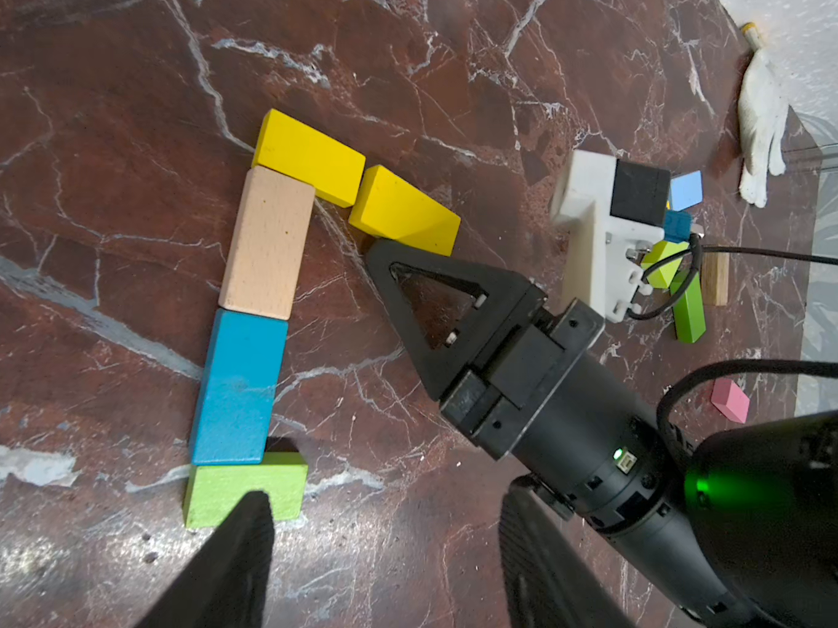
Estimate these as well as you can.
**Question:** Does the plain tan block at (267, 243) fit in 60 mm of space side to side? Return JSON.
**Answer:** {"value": true}

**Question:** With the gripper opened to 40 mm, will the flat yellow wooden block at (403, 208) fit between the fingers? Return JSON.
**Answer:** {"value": true}

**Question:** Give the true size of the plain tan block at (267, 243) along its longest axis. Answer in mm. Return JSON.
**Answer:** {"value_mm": 59}

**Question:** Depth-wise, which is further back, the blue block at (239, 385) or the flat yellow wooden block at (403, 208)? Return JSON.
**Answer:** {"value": "flat yellow wooden block"}

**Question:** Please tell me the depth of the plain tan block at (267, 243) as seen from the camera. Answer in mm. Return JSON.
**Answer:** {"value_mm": 182}

